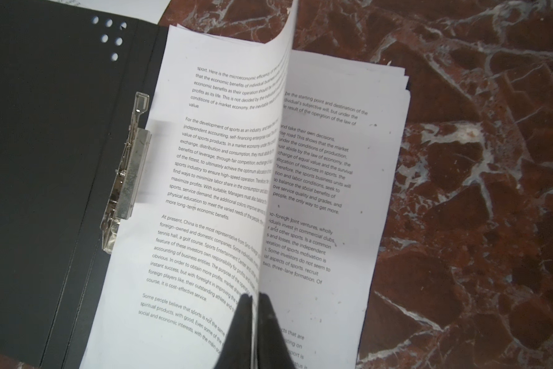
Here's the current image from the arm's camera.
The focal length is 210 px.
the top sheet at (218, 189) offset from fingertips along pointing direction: 10.1 centimetres
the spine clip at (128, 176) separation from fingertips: 13.3 centimetres
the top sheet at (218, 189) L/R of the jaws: Left
